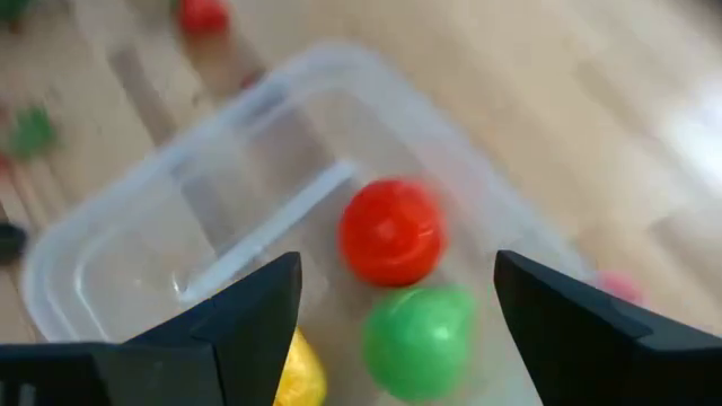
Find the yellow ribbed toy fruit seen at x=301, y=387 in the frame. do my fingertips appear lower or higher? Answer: higher
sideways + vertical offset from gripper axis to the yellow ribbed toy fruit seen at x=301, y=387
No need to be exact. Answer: 4cm to the left, 7cm down
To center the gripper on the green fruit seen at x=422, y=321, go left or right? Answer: right
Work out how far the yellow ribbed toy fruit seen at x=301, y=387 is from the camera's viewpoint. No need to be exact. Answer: around 15cm
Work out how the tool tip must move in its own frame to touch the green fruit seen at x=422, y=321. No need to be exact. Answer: 1cm to the right, 4cm down, 3cm forward
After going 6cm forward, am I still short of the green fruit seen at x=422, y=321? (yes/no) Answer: no
